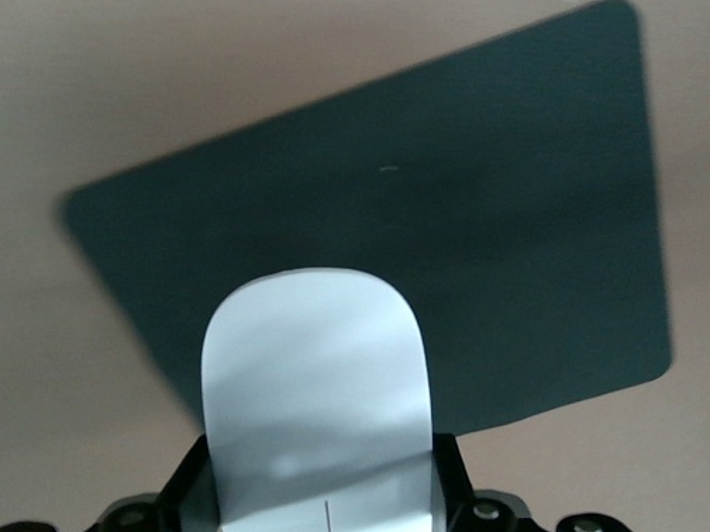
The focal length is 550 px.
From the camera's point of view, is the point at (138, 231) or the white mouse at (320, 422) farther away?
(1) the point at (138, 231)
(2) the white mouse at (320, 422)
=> (1) the point at (138, 231)
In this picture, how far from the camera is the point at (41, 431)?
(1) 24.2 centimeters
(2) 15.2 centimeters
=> (1) 24.2 centimeters
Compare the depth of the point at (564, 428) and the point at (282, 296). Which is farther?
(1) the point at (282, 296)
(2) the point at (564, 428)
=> (2) the point at (564, 428)
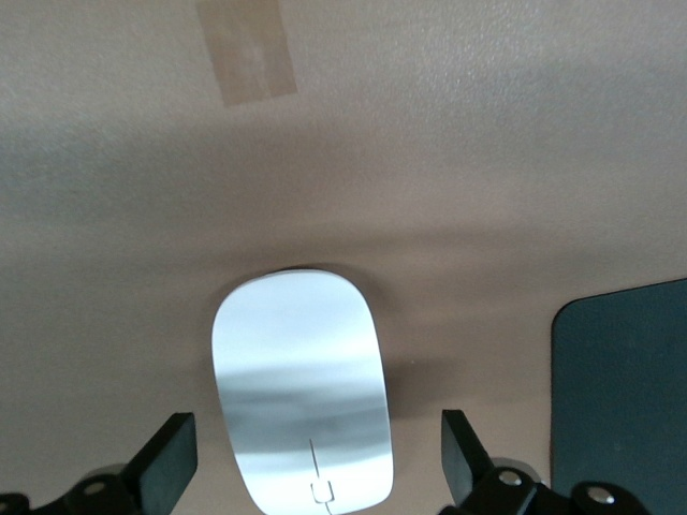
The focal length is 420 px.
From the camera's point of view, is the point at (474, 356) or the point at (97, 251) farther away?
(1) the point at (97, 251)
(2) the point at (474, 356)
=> (2) the point at (474, 356)
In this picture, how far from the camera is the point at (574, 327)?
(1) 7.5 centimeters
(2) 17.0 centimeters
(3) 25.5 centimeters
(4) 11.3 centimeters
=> (2) 17.0 centimeters
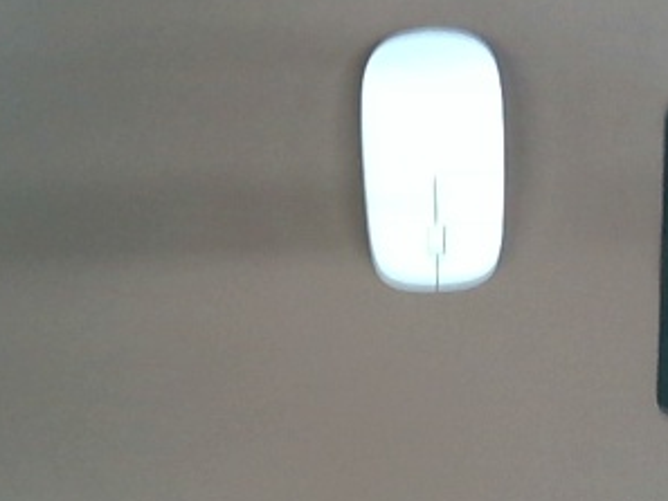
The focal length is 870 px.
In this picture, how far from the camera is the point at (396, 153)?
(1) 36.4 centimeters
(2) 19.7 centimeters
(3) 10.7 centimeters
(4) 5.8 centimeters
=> (1) 36.4 centimeters
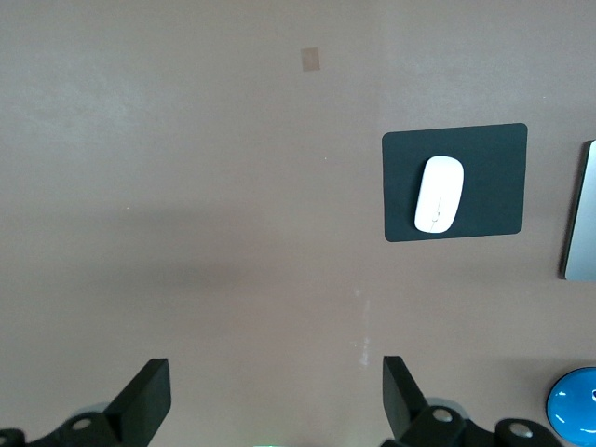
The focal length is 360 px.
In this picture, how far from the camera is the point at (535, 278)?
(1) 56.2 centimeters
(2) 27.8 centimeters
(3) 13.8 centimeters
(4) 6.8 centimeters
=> (1) 56.2 centimeters
